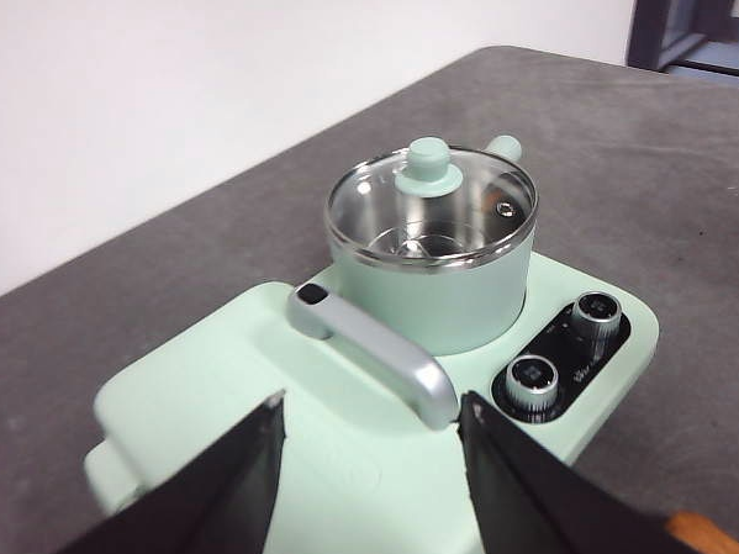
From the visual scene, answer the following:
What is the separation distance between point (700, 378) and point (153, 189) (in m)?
0.621

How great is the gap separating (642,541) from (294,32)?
79.0 centimetres

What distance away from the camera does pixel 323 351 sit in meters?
0.386

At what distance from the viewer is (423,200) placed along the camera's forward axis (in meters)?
0.429

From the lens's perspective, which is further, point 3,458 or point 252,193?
point 252,193

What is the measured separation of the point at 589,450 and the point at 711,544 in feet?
0.326

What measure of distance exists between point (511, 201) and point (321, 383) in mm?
207

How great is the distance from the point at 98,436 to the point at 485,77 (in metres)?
0.791

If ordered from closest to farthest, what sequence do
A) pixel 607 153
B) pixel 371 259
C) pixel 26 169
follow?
1. pixel 371 259
2. pixel 26 169
3. pixel 607 153

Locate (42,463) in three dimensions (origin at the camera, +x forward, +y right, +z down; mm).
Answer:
(449, -260, 148)

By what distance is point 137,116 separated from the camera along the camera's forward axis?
0.652 meters

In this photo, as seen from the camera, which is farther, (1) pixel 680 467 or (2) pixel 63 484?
(2) pixel 63 484

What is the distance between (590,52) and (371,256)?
49.31 inches

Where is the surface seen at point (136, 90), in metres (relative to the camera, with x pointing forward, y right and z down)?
(0.639, -0.264, -0.211)

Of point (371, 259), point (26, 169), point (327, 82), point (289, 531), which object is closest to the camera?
point (289, 531)

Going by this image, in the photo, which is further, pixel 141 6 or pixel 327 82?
pixel 327 82

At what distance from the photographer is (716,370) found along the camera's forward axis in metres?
0.448

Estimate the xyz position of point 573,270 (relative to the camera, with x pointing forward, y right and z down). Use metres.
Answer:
(0.471, 0.171, -0.005)

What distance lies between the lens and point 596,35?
4.460 ft

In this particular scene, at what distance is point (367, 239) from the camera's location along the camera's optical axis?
1.502ft

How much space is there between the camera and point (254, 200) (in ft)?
2.372

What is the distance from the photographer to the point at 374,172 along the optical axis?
463 millimetres

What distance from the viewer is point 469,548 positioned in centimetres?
28.2
